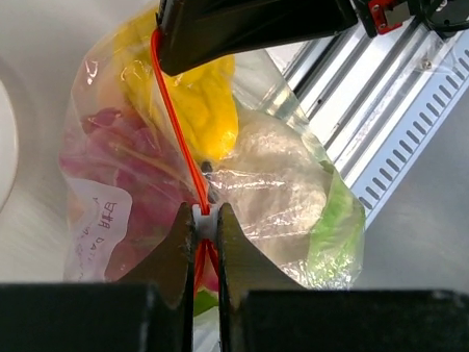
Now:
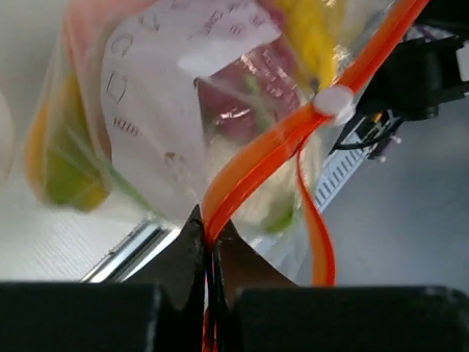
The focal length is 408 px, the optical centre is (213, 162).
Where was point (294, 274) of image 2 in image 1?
[416, 200]
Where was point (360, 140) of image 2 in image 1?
out of view
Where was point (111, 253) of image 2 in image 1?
hidden
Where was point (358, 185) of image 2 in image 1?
out of view
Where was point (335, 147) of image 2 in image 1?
[459, 23]
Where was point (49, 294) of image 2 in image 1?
on the gripper
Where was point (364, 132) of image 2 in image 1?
out of view
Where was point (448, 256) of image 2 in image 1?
out of view
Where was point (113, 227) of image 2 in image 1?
hidden
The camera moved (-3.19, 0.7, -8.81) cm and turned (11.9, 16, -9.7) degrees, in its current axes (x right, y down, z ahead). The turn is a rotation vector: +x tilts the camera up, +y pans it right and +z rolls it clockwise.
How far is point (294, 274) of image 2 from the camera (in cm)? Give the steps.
Match in image 1: (416, 200)
Lens distortion: small
Without the rotation = (416, 200) rotated by (-11.9, -16, 9.7) degrees = (279, 305)
Disparity in y = 305 - 274 = 31 px
Pixels from centre = 305 - 162 = 143 px
Depth = (focal length * move down - pixels from centre * move ahead) / disparity = (408 * 0.7 - 143 * (-8.81)) / 31 = (285.6 - (-1259.83)) / 31 = 1545.43 / 31 = 49.9 cm
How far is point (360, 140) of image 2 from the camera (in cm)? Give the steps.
Match in image 1: out of view, so can't triangulate
Estimated depth: about 56.8 cm
